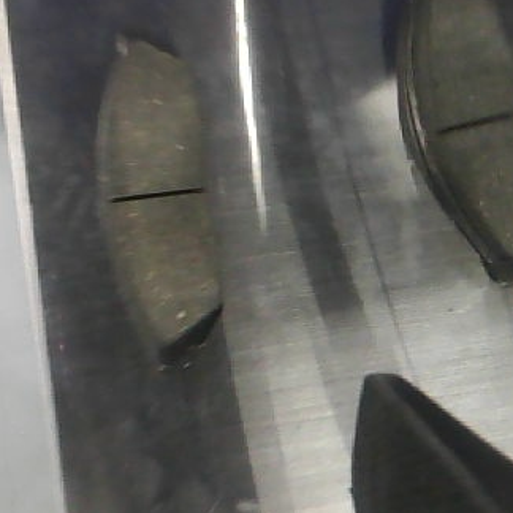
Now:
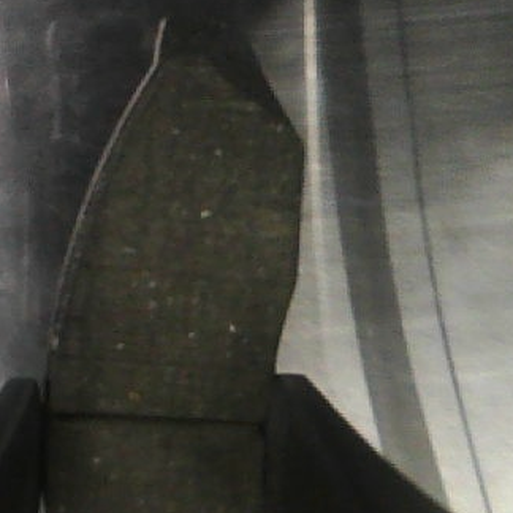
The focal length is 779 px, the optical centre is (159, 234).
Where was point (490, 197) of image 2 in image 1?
[359, 98]
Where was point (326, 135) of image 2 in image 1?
[272, 71]
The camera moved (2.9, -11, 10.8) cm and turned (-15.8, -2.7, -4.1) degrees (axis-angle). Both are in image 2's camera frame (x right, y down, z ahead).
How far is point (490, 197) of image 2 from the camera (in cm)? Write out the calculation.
Same point in image 1: (359, 98)
Lens distortion: small
Corrected for the turn = (359, 98) rotated by (15.8, 2.7, 4.1) degrees = (438, -126)
Shift in y = -126 − 197 = -323 px
Pixels from centre = -126 − 234 = -360 px
Depth = (focal length × move down − pixels from centre × move ahead) ÷ shift = (779 × (-11) − (-360) × 10.8) ÷ (-323) = (-8569 − (-3888)) ÷ (-323) = -4681 ÷ (-323) = 14.5 cm
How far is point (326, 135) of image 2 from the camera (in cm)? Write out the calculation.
Same point in image 1: (272, 71)
Lens distortion: small
Corrected for the turn = (272, 71) rotated by (15.8, 2.7, 4.1) degrees = (345, -165)
Shift in y = -165 − 135 = -300 px
Pixels from centre = -165 − 234 = -399 px
Depth = (focal length × move down − pixels from centre × move ahead) ÷ shift = (779 × (-11) − (-399) × 10.8) ÷ (-300) = (-8569 − (-4309.2)) ÷ (-300) = -4259.8 ÷ (-300) = 14.2 cm
